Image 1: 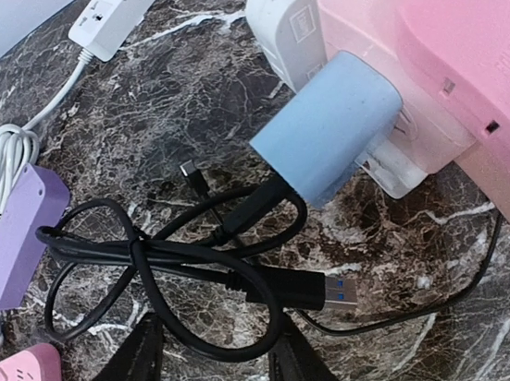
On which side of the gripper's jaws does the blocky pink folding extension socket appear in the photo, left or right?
left
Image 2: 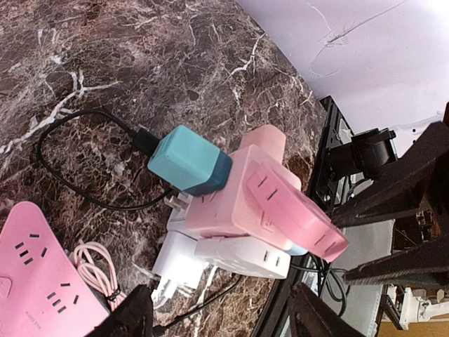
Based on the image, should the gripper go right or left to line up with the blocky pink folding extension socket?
left
